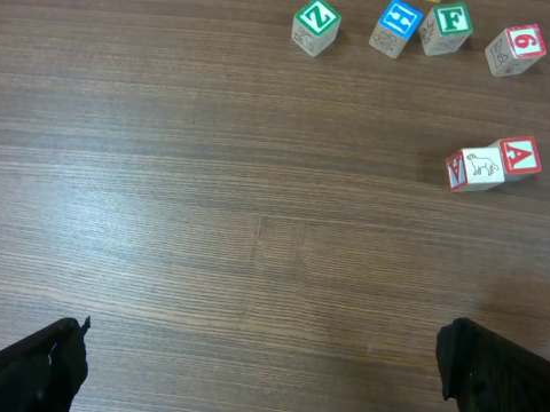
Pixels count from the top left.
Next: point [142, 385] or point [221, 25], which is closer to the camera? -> Pretty sure it's point [142, 385].
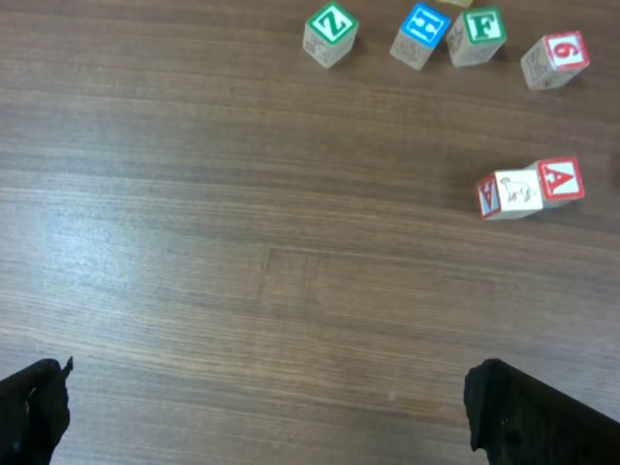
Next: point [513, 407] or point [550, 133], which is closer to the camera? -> Pretty sure it's point [513, 407].
